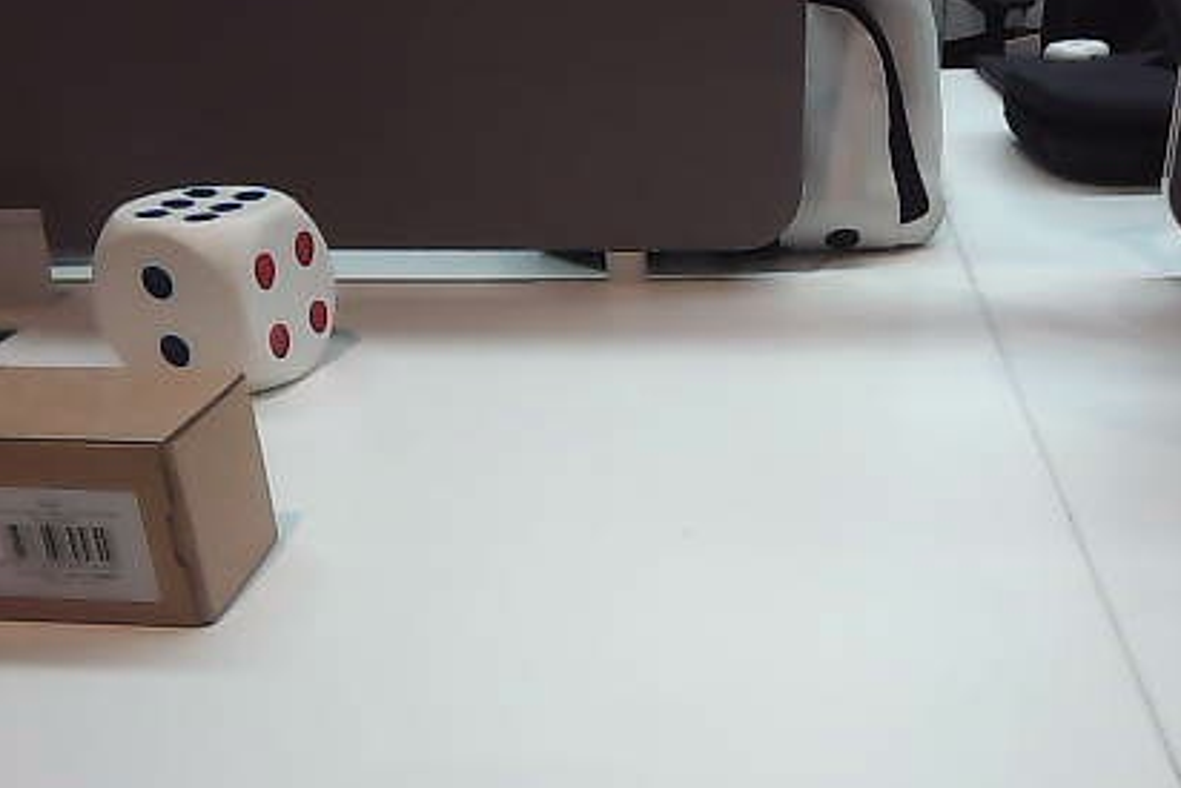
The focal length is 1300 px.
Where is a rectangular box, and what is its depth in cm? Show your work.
Location: (4, 494)
Opposite edges: (15, 616), (22, 370)
Size in pixels = √((22 - 15)² + (616 - 370)²) = 246 px
Real size ≈ 8.7 cm
Depth = focal length · real size / size in pixels = 1300 · 8.7 / 246 = 46.0 cm
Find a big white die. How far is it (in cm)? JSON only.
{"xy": [213, 273], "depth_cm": 58.0}
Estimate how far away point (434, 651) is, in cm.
42.1
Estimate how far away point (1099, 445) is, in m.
0.55
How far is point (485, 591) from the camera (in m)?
0.45
